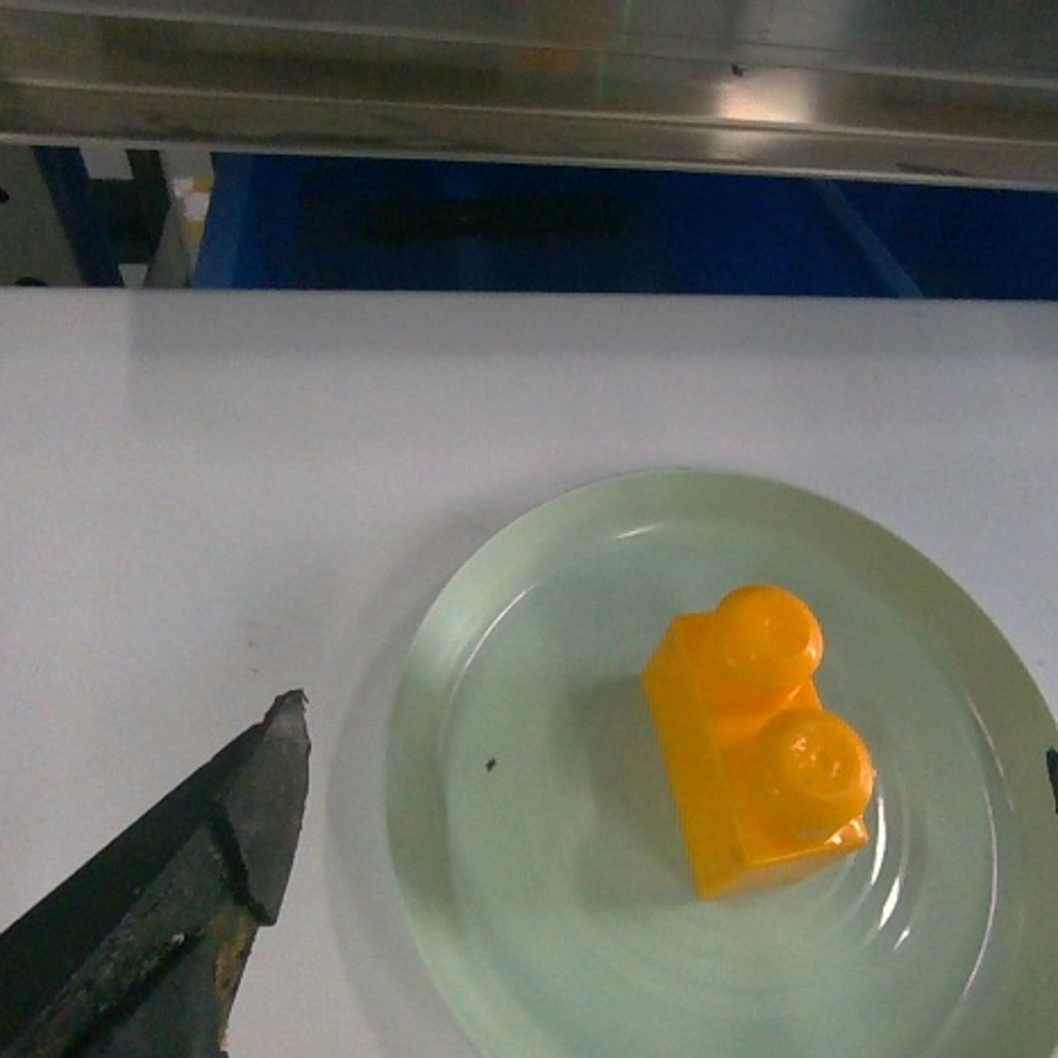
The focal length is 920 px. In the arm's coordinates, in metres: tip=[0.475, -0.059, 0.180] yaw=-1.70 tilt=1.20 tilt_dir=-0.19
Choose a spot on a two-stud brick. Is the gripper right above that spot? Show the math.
Two-stud brick: at (759, 736)
Going straight down, the gripper lands at: (557, 1016)
Error right in the image ~ 0.040 m
Error up in the image ~ 0.049 m
Image right, in the arm's axes = (cos(yaw), sin(yaw)) = (cos(-1.70), sin(-1.70)) = (-0.129, -0.992)
Image up, in the arm's axes = (-sin(yaw), cos(yaw)) = (0.992, -0.129)
Move = error right * image right + error up * image up = 0.040 * (-0.129, -0.992) + 0.049 * (0.992, -0.129) = (0.043, -0.046) m
Target = tip + move = (0.475, -0.059) + (0.043, -0.046) = (0.518, -0.105) m
Distance to move = sqrt(0.043**2 + (-0.046)**2) = 0.063 m
Lined up (within 0.02 m)? 0.063 >= 0.02, so no
